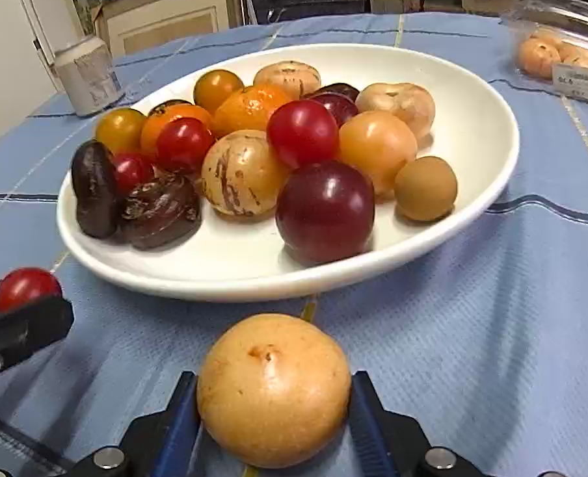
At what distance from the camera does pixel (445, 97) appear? 9.0 inches
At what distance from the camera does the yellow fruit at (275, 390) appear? 3.8 inches
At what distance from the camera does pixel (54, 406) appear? 5.5 inches
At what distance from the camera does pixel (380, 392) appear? 5.0 inches
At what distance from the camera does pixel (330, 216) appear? 5.5 inches
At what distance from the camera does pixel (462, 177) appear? 7.1 inches
